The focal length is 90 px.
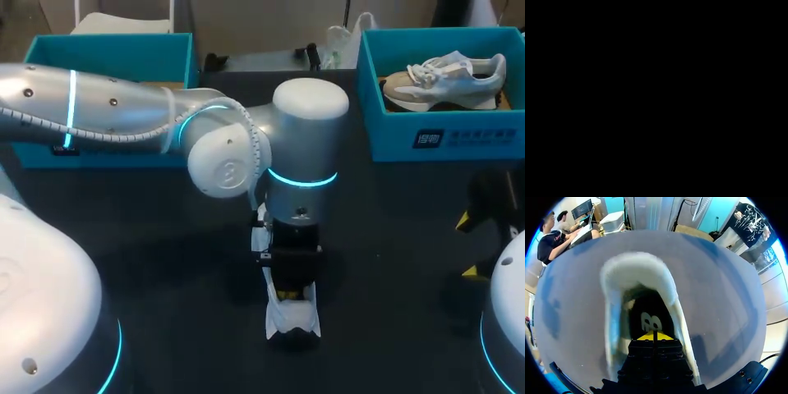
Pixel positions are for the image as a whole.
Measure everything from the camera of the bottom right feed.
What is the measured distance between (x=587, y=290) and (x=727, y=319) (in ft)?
1.144

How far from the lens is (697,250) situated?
211mm

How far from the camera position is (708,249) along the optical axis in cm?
21.9

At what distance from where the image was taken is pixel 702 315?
159 mm

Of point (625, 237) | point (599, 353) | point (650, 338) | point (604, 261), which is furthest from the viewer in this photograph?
point (625, 237)

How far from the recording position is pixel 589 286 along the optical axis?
0.157m

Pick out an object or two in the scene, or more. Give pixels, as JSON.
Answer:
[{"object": "insole", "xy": [648, 320]}]

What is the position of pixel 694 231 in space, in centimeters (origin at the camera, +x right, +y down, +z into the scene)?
(88.2, -150.9, 143.8)

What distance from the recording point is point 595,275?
0.544 ft

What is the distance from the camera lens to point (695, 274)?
0.184 meters

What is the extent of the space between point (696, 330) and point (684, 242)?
0.240 metres

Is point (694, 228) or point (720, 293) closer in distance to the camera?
point (720, 293)

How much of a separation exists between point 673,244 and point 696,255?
7.1 centimetres

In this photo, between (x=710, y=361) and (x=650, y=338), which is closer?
(x=650, y=338)

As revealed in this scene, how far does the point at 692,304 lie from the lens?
6.47 inches

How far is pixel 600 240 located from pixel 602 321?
0.849 feet

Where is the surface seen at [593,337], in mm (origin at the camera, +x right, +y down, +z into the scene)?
(-127, 82, 131)

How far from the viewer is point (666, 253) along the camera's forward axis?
0.194 metres
